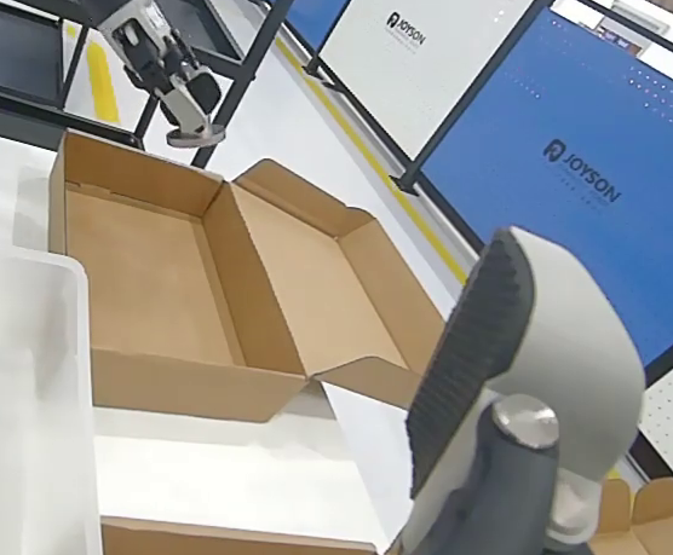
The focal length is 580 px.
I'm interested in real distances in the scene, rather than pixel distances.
**How far would I have to move to get from the spot at pixel column 142, row 273 to the spot at pixel column 563, row 374 in a straight line?**
About 52.1cm.

**Estimate the distance between the camera and the spot at pixel column 385, row 32.**
280.4cm or so.

**Say the depth of the spot at pixel column 183, row 516.**
About 41.7cm from the camera.

